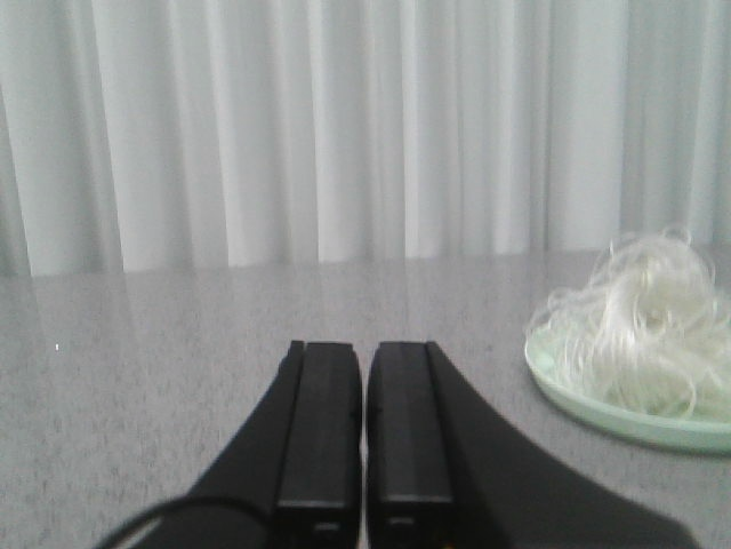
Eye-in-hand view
Point [53, 108] vs point [556, 491]: is the first one farther from the camera? Answer in JSON. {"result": true}
I need to know if point [291, 129] is closer than 0.36 meters to the camera. Answer in JSON. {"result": false}
Who is nearer to the camera, point [693, 399] or point [17, 180]? Answer in JSON. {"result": "point [693, 399]"}
